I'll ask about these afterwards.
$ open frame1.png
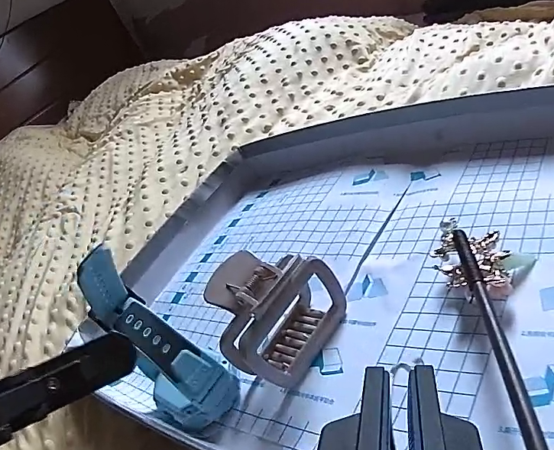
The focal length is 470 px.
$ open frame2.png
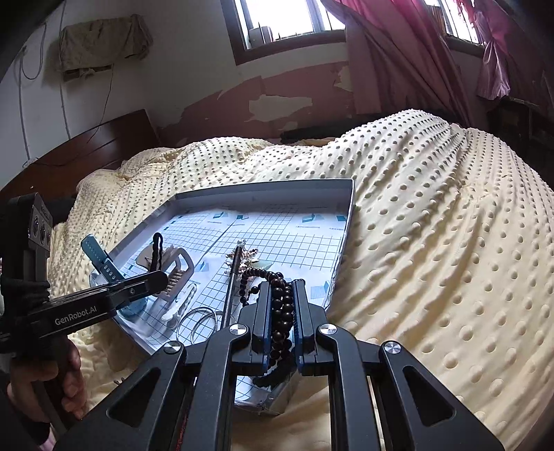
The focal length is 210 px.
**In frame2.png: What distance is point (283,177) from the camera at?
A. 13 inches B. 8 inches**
A.

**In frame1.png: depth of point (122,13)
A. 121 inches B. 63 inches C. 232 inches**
B.

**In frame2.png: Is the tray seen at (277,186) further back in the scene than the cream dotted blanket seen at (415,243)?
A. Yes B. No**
A.

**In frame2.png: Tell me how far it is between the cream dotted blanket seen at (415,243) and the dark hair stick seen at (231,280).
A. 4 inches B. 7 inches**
B.

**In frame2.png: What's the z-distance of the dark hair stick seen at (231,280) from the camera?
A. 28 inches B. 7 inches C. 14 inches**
B.

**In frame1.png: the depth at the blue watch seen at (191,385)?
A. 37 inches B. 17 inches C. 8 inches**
C.

